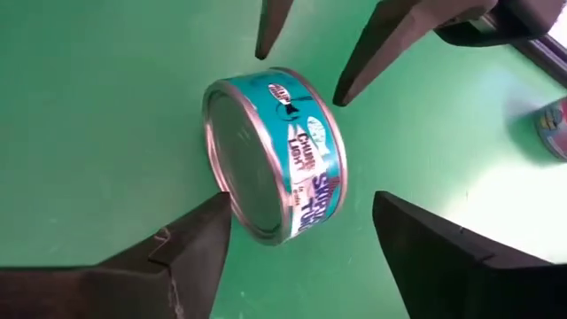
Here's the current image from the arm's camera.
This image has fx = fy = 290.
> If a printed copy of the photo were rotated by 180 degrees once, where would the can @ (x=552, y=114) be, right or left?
left
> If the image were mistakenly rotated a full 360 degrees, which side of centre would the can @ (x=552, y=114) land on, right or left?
right
